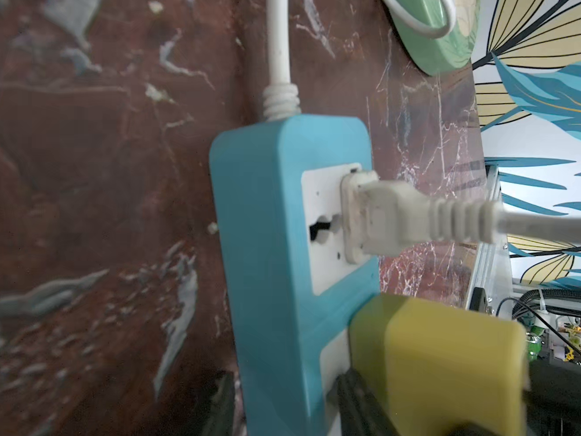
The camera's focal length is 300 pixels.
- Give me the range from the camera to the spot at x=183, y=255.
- around 8.8cm
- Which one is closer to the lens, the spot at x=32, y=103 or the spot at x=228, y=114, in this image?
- the spot at x=32, y=103
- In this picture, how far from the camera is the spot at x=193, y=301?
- around 9.1cm
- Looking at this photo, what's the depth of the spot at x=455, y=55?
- around 22.1cm
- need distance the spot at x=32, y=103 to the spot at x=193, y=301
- around 6.1cm
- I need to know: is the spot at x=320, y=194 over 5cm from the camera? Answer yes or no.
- yes
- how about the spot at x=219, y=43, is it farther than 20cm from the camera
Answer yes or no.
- no
